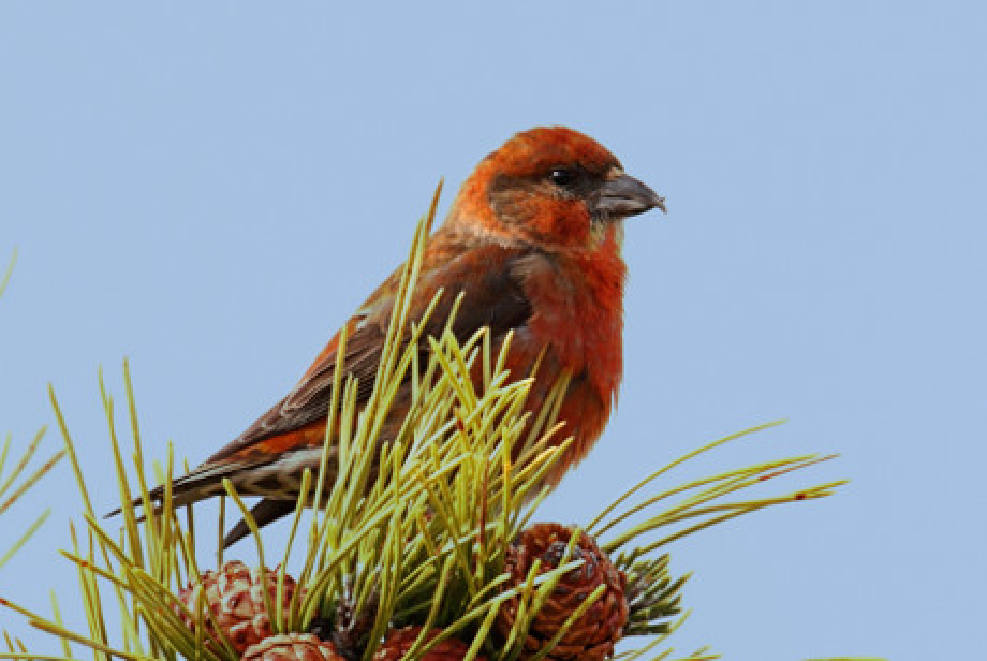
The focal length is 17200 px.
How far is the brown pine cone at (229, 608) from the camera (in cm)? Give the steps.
Edges: (186, 586), (273, 634)
Physical size ~ 1.9 cm
Apparent size = sqrt((273 - 186)**2 + (634 - 586)**2) = 99 px
Distance = focal length * physical size / apparent size = 17200 * 1.9 / 99 = 330.1 cm
